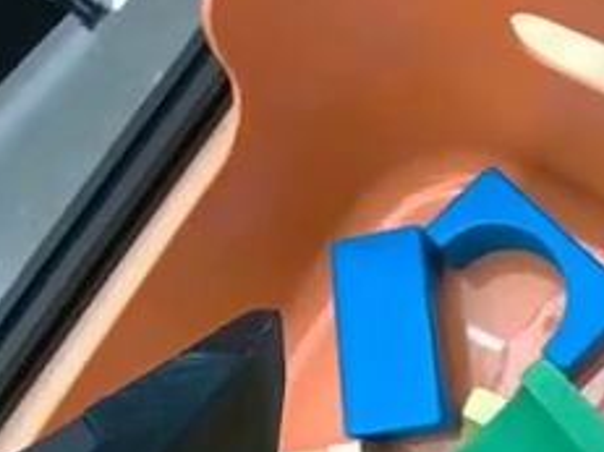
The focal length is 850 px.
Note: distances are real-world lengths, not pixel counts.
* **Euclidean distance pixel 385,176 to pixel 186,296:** 0.076 m
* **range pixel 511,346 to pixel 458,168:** 0.061 m
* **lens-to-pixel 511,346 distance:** 0.259 m
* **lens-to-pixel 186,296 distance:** 0.251 m
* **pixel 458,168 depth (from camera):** 0.277 m
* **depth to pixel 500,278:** 0.266 m
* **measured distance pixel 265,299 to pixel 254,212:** 0.035 m
